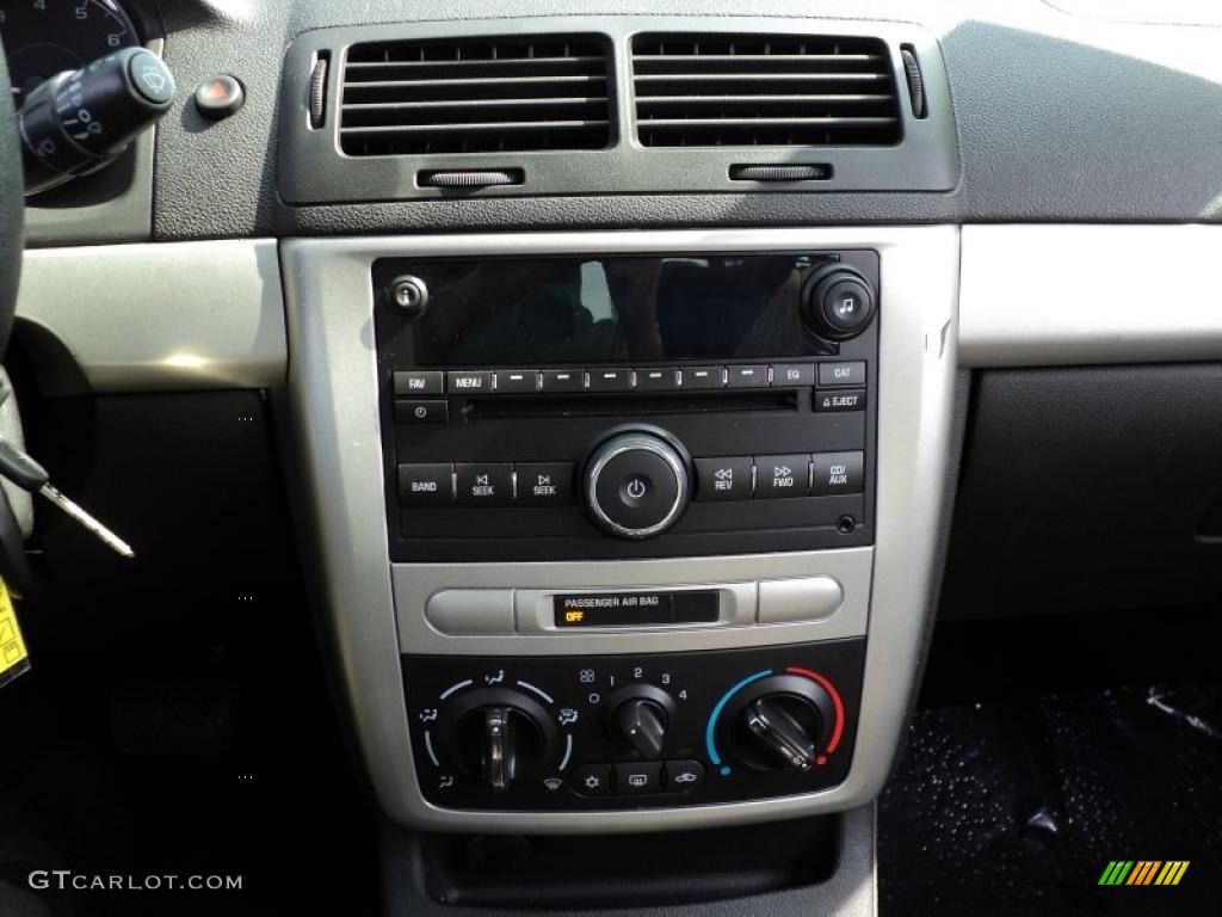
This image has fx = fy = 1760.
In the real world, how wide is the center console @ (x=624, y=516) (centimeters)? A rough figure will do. 24 cm.
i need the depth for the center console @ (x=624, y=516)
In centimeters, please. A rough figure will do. 66 cm.
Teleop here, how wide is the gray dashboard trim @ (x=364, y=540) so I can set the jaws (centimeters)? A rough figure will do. 24 cm.
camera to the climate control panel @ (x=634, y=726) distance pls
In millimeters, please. 693 mm.
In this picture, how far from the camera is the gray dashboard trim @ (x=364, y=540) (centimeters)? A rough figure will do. 68 cm.
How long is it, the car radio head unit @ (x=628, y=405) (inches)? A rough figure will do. 7 in.
